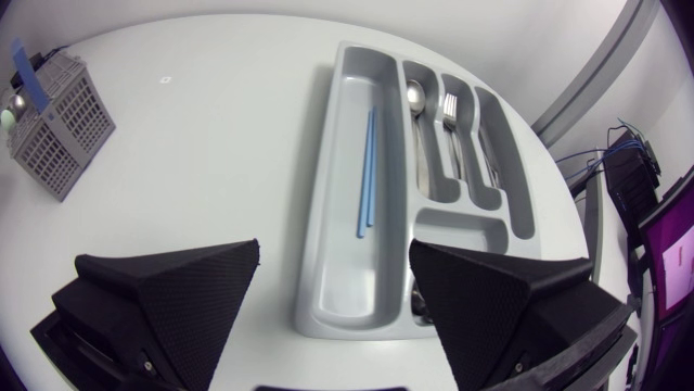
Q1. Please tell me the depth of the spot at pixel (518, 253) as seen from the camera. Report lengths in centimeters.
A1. 21.6 centimeters.

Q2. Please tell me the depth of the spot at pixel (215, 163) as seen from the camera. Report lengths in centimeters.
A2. 24.7 centimeters.

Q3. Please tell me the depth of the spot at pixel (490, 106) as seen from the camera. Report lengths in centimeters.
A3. 35.4 centimeters.

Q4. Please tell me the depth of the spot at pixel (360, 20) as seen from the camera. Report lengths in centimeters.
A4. 48.4 centimeters.

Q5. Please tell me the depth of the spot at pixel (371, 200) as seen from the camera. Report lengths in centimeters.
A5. 25.4 centimeters.

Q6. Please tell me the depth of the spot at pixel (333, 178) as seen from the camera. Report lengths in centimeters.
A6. 26.4 centimeters.

